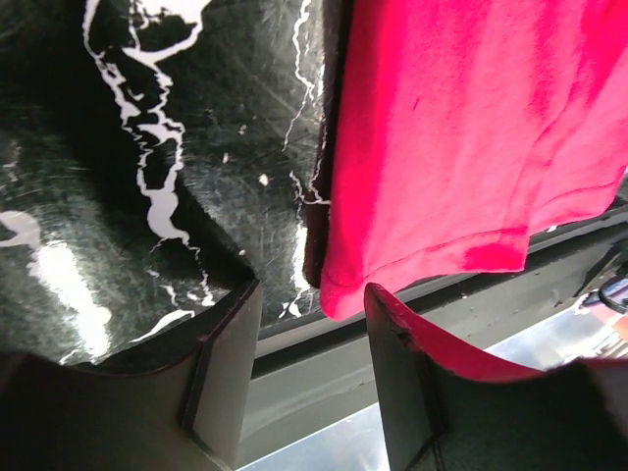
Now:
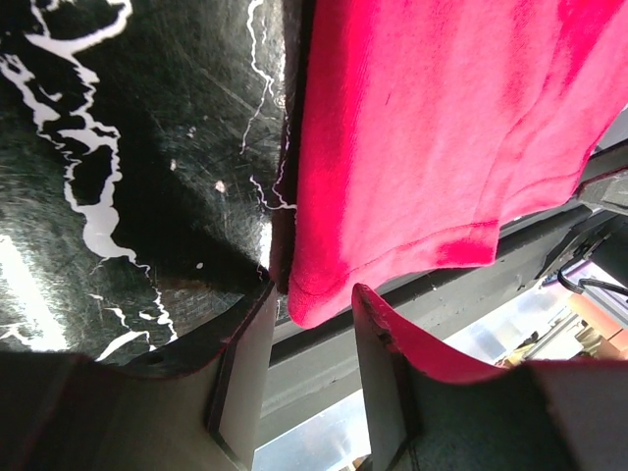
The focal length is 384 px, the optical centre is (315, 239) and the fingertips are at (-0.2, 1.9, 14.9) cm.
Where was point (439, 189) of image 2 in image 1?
[466, 193]
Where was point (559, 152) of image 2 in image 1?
[592, 162]
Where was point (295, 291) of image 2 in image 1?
[327, 283]
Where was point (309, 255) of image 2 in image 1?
[340, 248]
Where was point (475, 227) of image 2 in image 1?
[504, 233]
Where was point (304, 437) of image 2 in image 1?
[330, 442]
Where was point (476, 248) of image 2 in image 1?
[505, 254]
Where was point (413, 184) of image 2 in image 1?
[441, 187]
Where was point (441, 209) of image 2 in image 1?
[469, 213]
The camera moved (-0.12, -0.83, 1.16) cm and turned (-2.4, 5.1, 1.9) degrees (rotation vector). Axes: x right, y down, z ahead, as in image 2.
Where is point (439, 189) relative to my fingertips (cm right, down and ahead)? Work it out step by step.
In image 1: (466, 193)
Lens distortion: small
With the camera's turn undone = (466, 193) rotated by (2.4, -5.1, -1.9) degrees = (427, 174)
Shift in y = 174 - 189 = -15 px
Pixels from centre = 174 - 239 = -65 px
Depth = (focal length × move down - pixels from centre × move ahead) / shift = (384 × (-0.83) - (-65) × 1.16) / (-15) = (-318.72 - (-75.4)) / (-15) = -243.32 / (-15) = 16.2 cm
Right of the camera = (x - centre x) × depth / focal length = (439 - 315) × 16.2 / 384 = 5.2 cm
Down from the camera = (y - centre y) × depth / focal length = (189 - 239) × 16.2 / 384 = -2.1 cm
From the fingertips = (right, down, depth) - fingertips = (5.2, -2.1, 16.2) - (-0.2, 1.9, 14.9) = (5.4, -4.0, 1.3) cm
Would the fingertips close on that exact spot? no
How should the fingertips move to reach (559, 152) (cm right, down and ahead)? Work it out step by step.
In image 1: (592, 162)
Lens distortion: small
With the camera's turn undone = (592, 162) rotated by (2.4, -5.1, -1.9) degrees = (543, 142)
Shift in x = 543 - 559 = -16 px
Pixels from centre = 543 - 315 = 228 px
Depth = (focal length × move right - pixels from centre × move ahead) / shift = (384 × (-0.12) - 228 × 1.16) / (-16) = (-46.08 - 264.48) / (-16) = -310.56 / (-16) = 19.4 cm
Right of the camera ≈ 12.5 cm
Down from the camera ≈ -4.4 cm
From the fingertips = (right, down, depth) - fingertips = (12.5, -4.4, 19.4) - (-0.2, 1.9, 14.9) = (12.7, -6.3, 4.5) cm
Would the fingertips close on that exact spot? no
